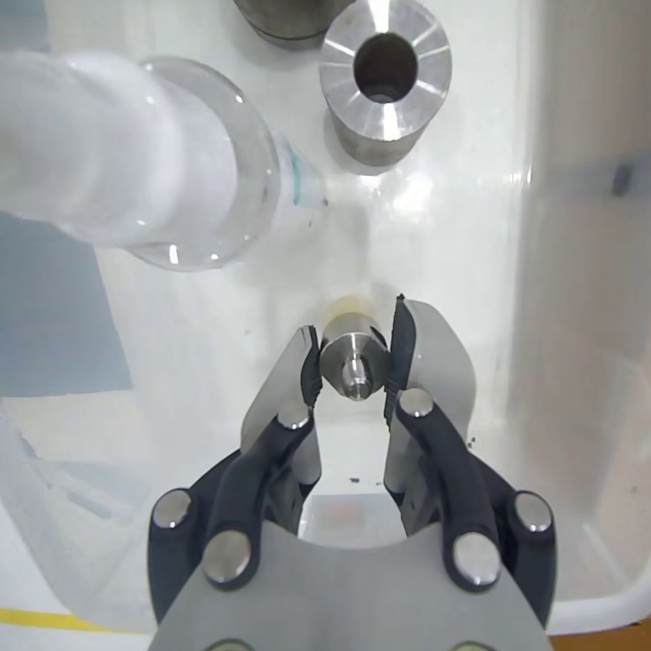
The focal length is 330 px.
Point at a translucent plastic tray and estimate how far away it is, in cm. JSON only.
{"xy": [596, 204], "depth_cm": 10.8}
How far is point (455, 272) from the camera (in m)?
0.162
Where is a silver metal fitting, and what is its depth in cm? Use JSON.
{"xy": [386, 59], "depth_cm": 9.6}
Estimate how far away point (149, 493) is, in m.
0.209
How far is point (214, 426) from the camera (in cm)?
19.2
